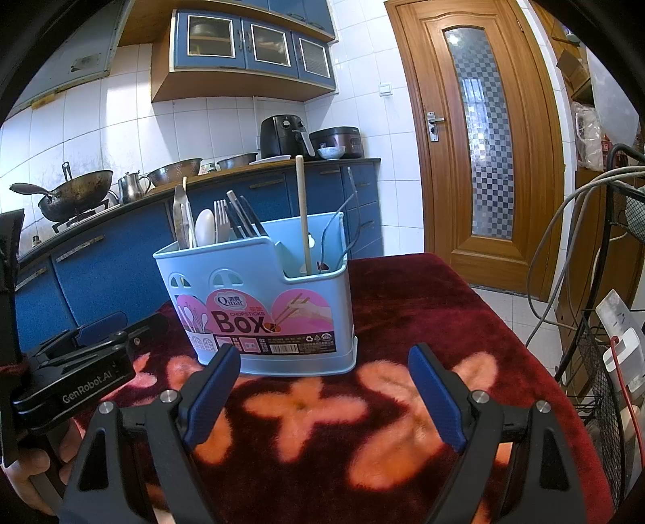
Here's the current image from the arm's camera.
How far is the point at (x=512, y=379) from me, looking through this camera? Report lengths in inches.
6.5 inches
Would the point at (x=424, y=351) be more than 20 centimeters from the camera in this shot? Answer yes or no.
no
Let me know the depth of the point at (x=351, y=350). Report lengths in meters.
0.234 meters
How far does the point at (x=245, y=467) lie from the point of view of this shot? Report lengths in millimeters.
134 millimeters
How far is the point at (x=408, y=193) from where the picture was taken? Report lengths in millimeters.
1410 millimeters
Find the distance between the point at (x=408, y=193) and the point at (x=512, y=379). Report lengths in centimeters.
143.9 centimeters
